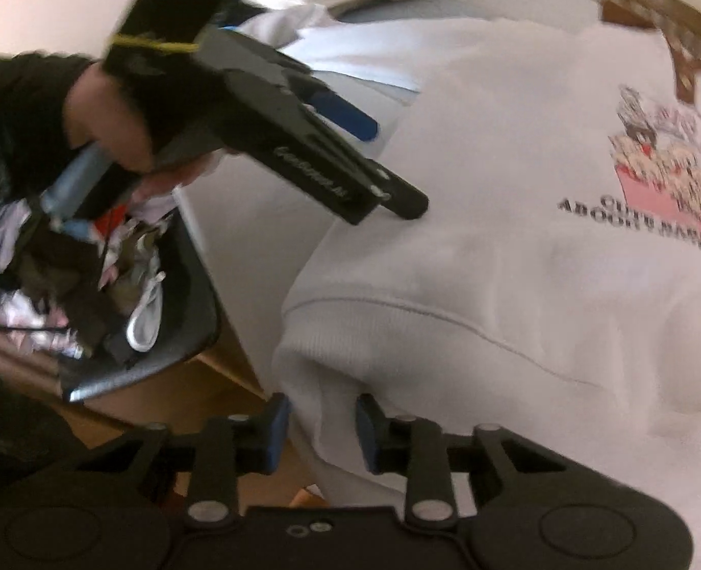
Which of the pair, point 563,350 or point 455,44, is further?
point 455,44

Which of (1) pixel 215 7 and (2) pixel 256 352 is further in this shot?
(2) pixel 256 352

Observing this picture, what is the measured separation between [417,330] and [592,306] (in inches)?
4.24

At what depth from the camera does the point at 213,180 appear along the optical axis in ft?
1.02

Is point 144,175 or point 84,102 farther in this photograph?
point 144,175

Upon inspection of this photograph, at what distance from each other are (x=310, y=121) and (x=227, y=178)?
6.34 inches

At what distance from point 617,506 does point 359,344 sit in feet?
0.44

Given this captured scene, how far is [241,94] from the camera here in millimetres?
150

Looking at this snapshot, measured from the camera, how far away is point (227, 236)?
277 millimetres

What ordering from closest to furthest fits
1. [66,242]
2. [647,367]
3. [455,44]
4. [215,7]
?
[215,7] → [647,367] → [455,44] → [66,242]

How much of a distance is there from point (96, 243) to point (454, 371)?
0.67 metres

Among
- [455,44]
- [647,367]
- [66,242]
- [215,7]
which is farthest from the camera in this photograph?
[66,242]

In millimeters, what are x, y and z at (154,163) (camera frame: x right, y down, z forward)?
(-102, -67, 180)

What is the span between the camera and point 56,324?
1.915ft

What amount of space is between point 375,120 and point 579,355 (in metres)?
0.24

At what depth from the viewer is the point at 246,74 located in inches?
6.49

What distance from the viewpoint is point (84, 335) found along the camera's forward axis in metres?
0.59

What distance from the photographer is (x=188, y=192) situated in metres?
0.31

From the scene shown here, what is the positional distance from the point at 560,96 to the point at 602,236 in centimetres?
14.2

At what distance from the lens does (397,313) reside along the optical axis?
0.575ft

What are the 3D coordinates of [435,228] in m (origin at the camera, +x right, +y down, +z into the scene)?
(0.049, -0.033, 0.218)

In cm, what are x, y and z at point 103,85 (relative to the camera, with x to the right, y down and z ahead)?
(-11.7, -10.2, 14.3)

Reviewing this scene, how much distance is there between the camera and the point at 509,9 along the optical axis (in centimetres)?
42.8
